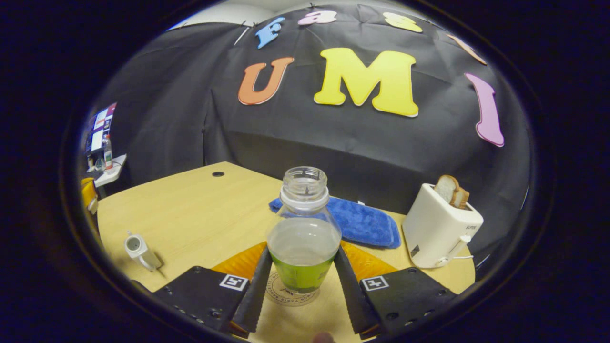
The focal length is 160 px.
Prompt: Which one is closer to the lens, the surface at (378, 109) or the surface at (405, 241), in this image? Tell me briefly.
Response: The nearer one is the surface at (405, 241).

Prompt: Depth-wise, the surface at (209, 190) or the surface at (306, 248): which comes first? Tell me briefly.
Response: Looks like the surface at (306, 248).

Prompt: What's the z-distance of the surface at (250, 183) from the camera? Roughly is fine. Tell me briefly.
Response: Depth: 0.60 meters.

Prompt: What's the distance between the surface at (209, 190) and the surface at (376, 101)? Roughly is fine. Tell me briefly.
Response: 0.69 meters

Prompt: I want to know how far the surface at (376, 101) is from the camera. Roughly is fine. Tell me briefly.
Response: 0.41 meters from the camera.

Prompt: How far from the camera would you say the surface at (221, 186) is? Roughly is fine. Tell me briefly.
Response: Estimated at 0.53 meters.

